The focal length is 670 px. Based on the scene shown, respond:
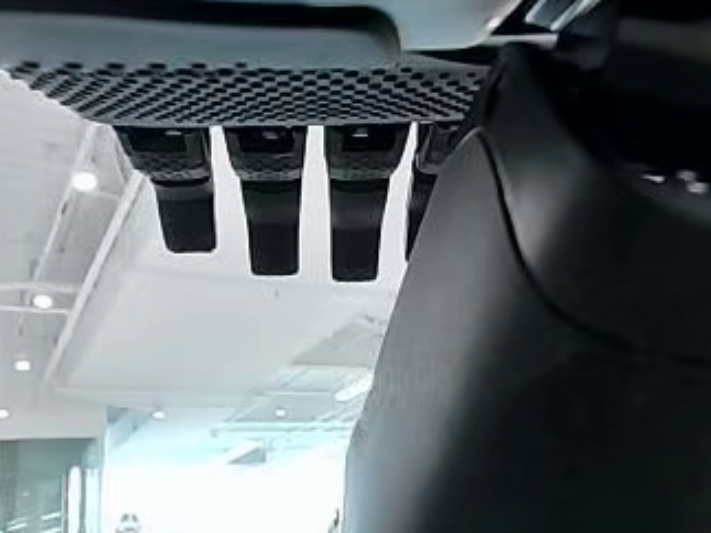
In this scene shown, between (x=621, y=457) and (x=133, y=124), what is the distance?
0.285ft

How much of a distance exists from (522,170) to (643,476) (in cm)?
2.9

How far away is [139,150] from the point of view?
0.427 ft

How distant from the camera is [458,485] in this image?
6.5cm

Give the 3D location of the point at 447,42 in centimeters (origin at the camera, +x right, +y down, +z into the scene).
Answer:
(0.9, -2.2, 6.6)

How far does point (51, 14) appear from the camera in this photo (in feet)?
0.196

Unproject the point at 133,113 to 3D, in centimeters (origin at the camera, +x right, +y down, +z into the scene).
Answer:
(-3.3, -2.3, 9.7)

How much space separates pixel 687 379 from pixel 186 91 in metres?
0.066

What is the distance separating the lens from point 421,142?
140mm

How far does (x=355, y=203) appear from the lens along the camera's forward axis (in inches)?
6.55

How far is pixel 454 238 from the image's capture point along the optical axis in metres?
0.063

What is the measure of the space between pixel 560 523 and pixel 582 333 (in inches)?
0.76

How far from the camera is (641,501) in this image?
0.061 m

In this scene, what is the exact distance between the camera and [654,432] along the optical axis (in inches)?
2.31

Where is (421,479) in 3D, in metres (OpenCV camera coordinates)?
(0.007, 0.021, 0.068)

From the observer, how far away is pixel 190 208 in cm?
16.7

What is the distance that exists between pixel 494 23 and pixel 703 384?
0.036 metres
